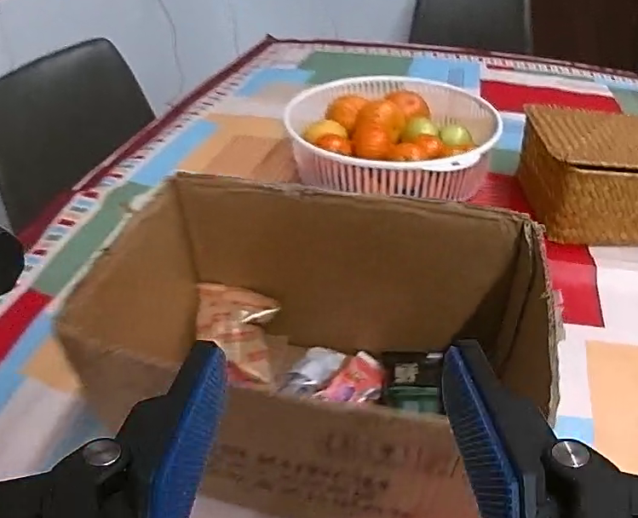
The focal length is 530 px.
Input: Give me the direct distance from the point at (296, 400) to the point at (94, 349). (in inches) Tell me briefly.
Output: Between the point at (296, 400) and the point at (94, 349), the distance is 3.8 in.
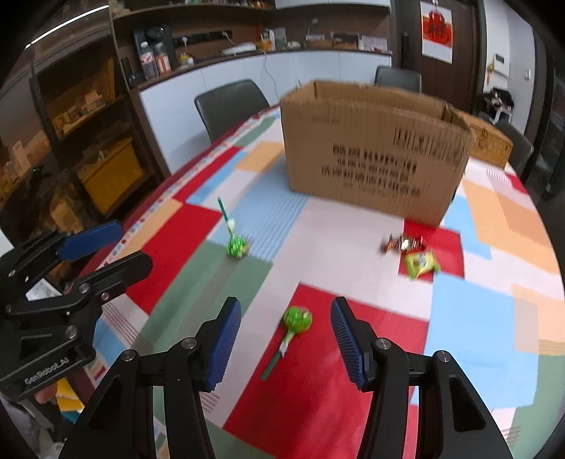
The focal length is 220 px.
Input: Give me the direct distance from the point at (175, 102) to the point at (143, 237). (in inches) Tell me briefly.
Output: Between the point at (175, 102) and the point at (143, 237), the distance is 34.4 in.
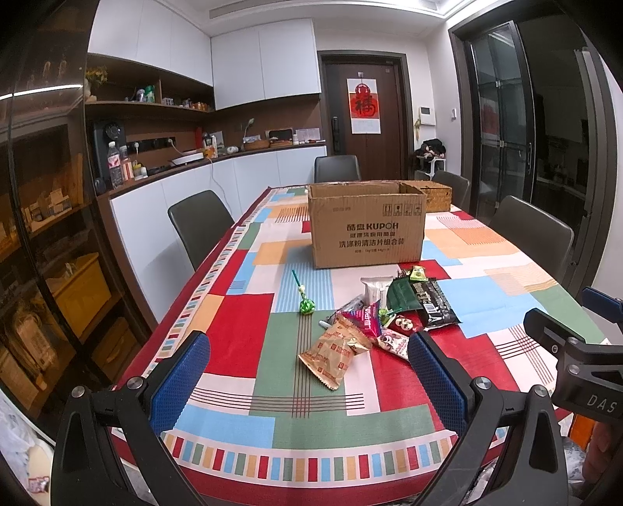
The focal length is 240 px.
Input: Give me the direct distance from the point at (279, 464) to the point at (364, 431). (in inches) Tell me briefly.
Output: Between the point at (279, 464) and the point at (364, 431), the distance is 3.7 in.
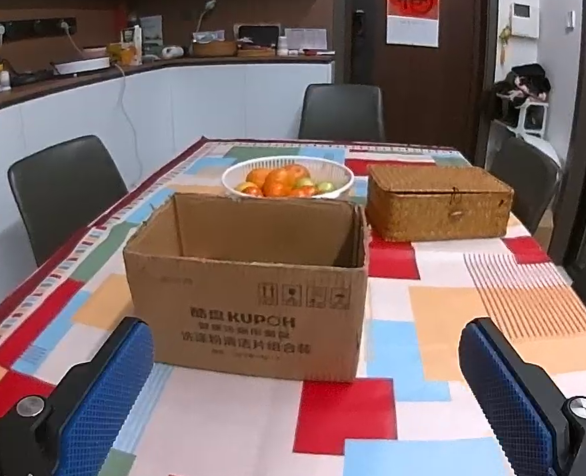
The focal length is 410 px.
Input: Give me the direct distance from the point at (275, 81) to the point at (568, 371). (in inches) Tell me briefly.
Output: Between the point at (275, 81) and the point at (568, 371), the distance is 77.4 in.
